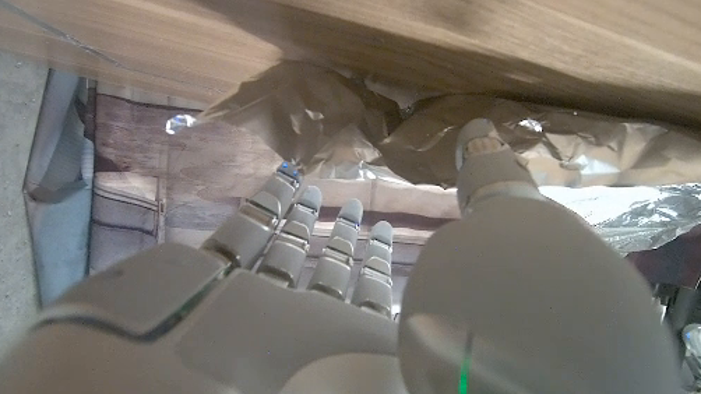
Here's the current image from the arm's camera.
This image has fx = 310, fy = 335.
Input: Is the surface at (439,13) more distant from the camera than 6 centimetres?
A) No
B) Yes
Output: B)
